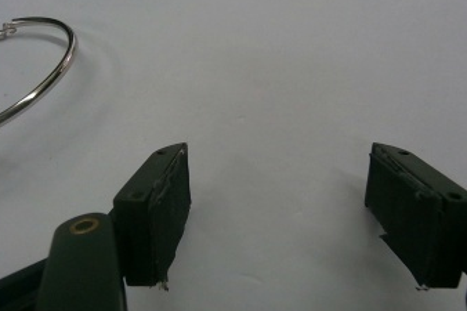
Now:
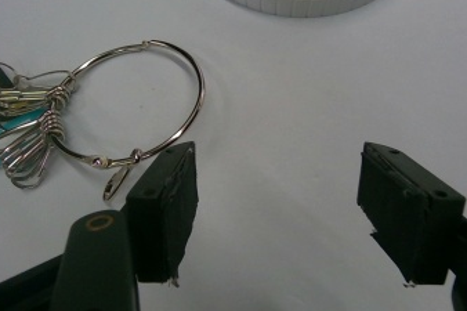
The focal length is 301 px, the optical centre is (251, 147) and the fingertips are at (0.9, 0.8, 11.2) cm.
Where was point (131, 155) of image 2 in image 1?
out of view
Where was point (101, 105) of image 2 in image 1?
out of view
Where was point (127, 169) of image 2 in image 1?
out of view
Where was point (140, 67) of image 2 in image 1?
[3, 55]
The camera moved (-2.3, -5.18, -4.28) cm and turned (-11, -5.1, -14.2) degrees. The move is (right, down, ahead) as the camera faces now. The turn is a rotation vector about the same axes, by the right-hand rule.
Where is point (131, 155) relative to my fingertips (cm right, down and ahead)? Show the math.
Same point in image 1: out of view, so can't triangulate
Depth ≈ 14.8 cm
Right of the camera = (x - centre x) · depth / focal length = (131 - 251) · 14.8 / 301 = -5.9 cm
Down from the camera = (y - centre y) · depth / focal length = (155 - 147) · 14.8 / 301 = 0.4 cm
Offset = (right, down, depth) - fingertips = (-5.9, 0.4, 14.8) - (0.9, 0.8, 11.2) = (-6.8, -0.4, 3.6) cm
Is that point where the fingertips would close? no
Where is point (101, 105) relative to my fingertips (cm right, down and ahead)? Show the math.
Same point in image 1: out of view, so can't triangulate
Depth ≈ 18.0 cm
Right of the camera = (x - centre x) · depth / focal length = (101 - 251) · 18.0 / 301 = -9.0 cm
Down from the camera = (y - centre y) · depth / focal length = (105 - 147) · 18.0 / 301 = -2.5 cm
Offset = (right, down, depth) - fingertips = (-9.0, -2.5, 18.0) - (0.9, 0.8, 11.2) = (-9.9, -3.3, 6.8) cm
Is that point where the fingertips would close? no
